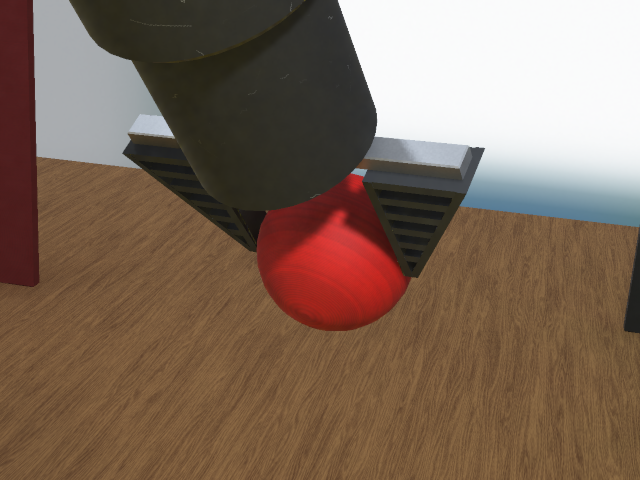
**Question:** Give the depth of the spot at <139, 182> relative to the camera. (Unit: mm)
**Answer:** roughly 4403 mm

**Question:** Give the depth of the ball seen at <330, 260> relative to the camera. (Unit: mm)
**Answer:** roughly 348 mm

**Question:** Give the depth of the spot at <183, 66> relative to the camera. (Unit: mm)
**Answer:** roughly 273 mm

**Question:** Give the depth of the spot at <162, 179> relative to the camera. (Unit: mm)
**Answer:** roughly 367 mm

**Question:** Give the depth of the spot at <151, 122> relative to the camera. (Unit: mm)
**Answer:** roughly 358 mm

